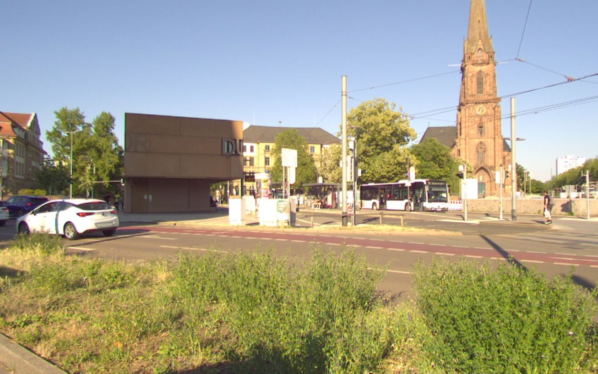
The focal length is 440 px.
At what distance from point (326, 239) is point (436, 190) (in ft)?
83.3

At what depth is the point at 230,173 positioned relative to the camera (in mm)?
36325

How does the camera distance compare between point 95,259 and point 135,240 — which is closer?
point 95,259

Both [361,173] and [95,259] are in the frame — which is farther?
[361,173]

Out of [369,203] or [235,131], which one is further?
[369,203]

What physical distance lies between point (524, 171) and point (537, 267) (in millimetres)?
46172

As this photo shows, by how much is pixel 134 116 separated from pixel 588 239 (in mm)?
30133

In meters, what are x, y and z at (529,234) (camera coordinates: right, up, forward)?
(9.50, -1.91, 17.85)

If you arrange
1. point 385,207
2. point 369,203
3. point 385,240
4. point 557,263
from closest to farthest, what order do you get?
point 557,263, point 385,240, point 385,207, point 369,203

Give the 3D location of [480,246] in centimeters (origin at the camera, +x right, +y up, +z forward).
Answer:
(553, -175, 1326)

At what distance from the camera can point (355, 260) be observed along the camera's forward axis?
418 inches

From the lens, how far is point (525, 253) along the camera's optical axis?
37.5 ft

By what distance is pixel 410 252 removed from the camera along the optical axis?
1170 centimetres

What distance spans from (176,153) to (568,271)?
1200 inches

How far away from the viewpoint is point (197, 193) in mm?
39310

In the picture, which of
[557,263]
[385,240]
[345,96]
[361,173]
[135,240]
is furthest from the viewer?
[361,173]

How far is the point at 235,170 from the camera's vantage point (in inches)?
1439

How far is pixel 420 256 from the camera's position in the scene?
11.1 meters

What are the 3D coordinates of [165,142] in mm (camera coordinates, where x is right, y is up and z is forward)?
(-10414, 3404, 34550)

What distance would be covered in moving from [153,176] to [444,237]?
24642 mm

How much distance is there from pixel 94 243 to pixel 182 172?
2004 centimetres

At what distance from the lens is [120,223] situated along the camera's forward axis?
16.5 metres

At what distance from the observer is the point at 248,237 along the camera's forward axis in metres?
16.1
